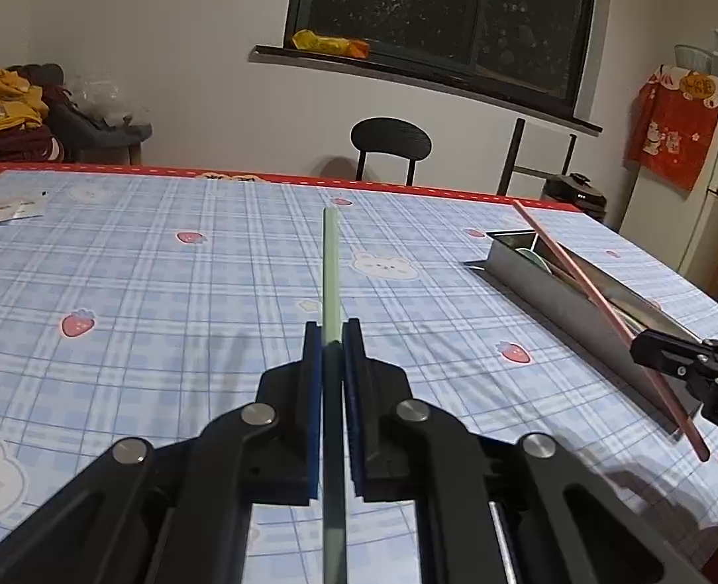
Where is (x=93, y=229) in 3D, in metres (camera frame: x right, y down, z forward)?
(-0.259, -0.054, 0.335)

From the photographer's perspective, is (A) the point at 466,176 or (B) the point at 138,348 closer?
(B) the point at 138,348

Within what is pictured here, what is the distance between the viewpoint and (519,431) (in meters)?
0.23

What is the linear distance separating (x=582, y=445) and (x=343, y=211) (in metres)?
0.38

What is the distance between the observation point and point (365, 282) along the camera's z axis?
361mm

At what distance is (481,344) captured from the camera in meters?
0.31

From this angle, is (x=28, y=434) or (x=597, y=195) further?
(x=597, y=195)

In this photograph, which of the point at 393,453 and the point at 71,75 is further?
the point at 71,75

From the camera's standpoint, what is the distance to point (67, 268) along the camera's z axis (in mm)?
274

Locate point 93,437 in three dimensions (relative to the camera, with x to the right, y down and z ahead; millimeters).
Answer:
(-130, 79, 165)

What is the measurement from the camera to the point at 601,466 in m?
0.21

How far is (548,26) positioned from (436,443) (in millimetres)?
1971

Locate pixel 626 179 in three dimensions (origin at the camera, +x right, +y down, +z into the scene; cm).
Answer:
(148.9, -55.4, 182.9)

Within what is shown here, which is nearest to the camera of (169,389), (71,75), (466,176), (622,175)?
(169,389)

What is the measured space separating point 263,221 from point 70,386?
0.28m

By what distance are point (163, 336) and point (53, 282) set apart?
11.4 centimetres

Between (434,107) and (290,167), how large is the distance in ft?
1.83

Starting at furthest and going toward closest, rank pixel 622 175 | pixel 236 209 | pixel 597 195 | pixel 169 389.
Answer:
pixel 622 175 → pixel 597 195 → pixel 236 209 → pixel 169 389

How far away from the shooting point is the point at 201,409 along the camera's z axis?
20.5cm

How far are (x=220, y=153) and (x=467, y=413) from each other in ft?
3.90

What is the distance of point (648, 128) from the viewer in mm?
1514

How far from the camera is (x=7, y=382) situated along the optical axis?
0.550 ft

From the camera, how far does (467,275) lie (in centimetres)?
41.1
